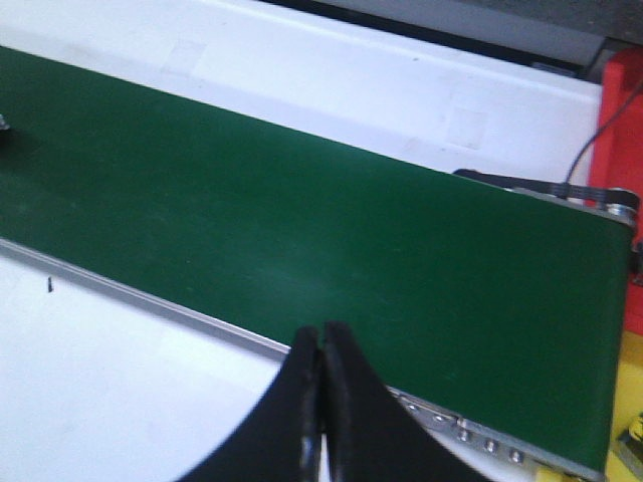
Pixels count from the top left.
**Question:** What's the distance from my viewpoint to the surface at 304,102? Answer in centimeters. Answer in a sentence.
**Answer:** Relative to the camera, the surface at 304,102 sits at a depth of 45.5 cm.

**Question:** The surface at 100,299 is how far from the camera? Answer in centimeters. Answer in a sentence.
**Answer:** The surface at 100,299 has a depth from the camera of 38.2 cm.

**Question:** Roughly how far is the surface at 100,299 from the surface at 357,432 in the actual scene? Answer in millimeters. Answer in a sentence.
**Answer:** A straight line from the surface at 100,299 to the surface at 357,432 would be 355 mm long.

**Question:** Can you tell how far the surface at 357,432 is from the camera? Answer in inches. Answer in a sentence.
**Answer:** The surface at 357,432 is at a depth of 2.9 in.

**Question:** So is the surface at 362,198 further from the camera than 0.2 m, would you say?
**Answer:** Yes

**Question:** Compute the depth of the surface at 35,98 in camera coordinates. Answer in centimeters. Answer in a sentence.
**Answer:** The surface at 35,98 sits 38.1 cm from the camera.

